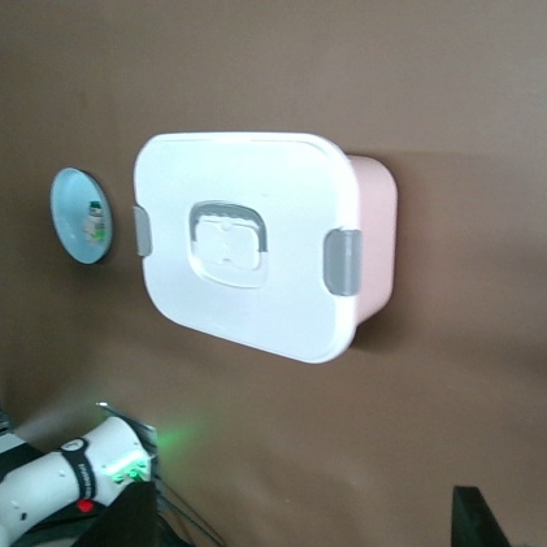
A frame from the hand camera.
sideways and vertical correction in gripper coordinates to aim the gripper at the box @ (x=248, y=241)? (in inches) It's 3.5 in to the left and 3.7 in up in the gripper's frame.
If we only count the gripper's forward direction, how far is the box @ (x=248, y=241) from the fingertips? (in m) About 0.405 m, forward only.
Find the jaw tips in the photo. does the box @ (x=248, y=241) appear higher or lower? In the photo, the box @ (x=248, y=241) appears higher than the jaw tips.
